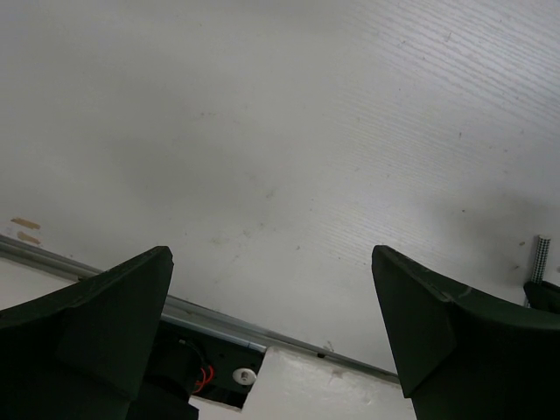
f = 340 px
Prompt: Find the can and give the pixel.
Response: not in this picture

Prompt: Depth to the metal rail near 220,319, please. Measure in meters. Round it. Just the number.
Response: 0.40

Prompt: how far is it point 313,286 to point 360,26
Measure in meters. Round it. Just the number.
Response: 0.25

